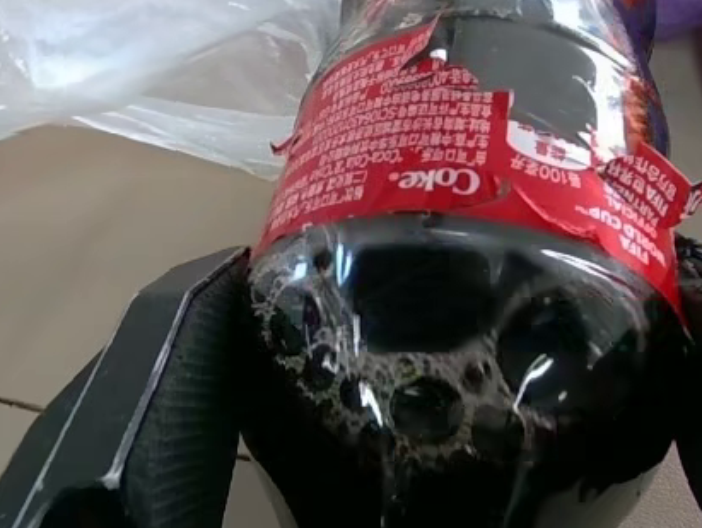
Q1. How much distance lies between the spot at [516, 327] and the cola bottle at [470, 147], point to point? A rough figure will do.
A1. ~22 mm

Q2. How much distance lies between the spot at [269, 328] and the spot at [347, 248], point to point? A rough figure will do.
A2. ~13 mm

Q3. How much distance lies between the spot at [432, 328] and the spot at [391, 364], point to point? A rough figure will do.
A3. ~6 mm

